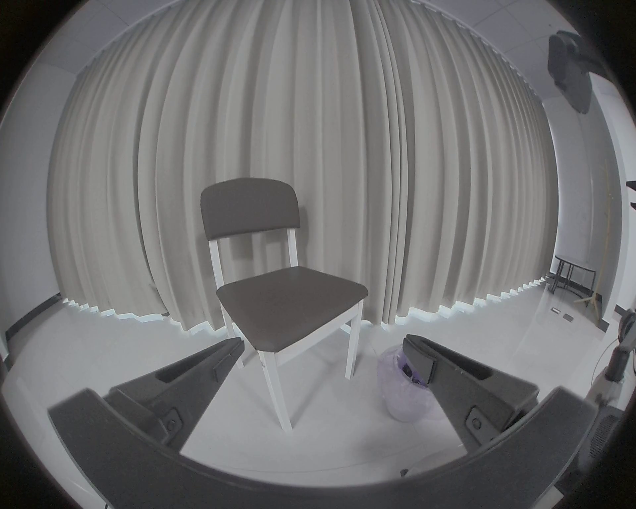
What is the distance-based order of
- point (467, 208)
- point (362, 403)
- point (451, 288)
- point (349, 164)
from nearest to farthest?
1. point (362, 403)
2. point (349, 164)
3. point (467, 208)
4. point (451, 288)

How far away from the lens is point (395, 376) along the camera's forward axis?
401 mm

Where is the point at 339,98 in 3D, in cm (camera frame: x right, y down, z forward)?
(11.0, -78.9, 66.6)

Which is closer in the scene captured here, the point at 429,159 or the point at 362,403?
the point at 362,403

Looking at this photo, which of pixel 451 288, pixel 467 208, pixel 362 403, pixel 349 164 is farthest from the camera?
pixel 451 288

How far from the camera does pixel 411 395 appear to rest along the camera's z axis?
33.7cm

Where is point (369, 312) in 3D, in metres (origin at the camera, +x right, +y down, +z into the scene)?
(0.309, 0.340, 0.968)

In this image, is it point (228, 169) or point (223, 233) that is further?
point (228, 169)

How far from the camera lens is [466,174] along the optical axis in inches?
31.35

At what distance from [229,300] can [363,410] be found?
1.988ft

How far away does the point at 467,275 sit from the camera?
3.301ft

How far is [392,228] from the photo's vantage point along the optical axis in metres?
0.817

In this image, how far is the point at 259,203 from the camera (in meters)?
0.605

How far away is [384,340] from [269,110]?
1308 mm

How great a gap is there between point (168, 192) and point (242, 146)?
17.93 inches

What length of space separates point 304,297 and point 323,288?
79 millimetres

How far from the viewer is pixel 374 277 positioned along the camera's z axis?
2.955ft

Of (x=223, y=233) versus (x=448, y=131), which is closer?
(x=223, y=233)

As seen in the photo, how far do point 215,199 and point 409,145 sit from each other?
3.224ft

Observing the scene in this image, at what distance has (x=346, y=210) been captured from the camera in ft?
2.685

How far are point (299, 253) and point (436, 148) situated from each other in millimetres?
1003

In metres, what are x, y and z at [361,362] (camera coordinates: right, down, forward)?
(0.207, 0.506, 0.719)

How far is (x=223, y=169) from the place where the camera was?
0.668 meters
